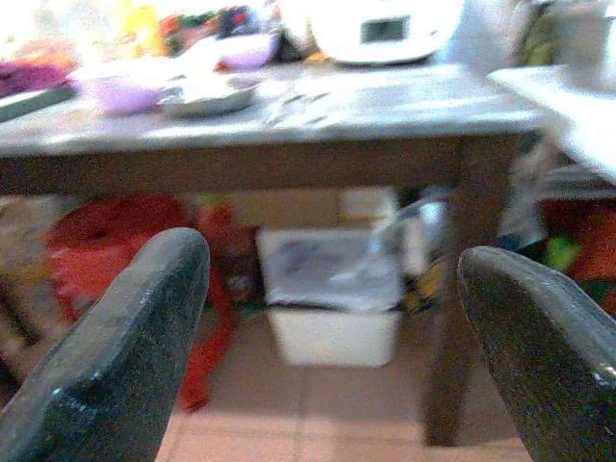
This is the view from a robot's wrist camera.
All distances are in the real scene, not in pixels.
Euclidean pixel (x=220, y=351)–pixel (x=295, y=313): 24.5 cm
farther target (pixel (x=295, y=313), pixel (x=132, y=376)): pixel (x=295, y=313)
camera range to pixel (x=220, y=351): 102.1 cm
pixel (x=308, y=342)–pixel (x=320, y=124) distance: 67.0 cm
estimated depth of pixel (x=320, y=124): 48.4 cm
pixel (x=308, y=342) range from camera: 100.5 cm
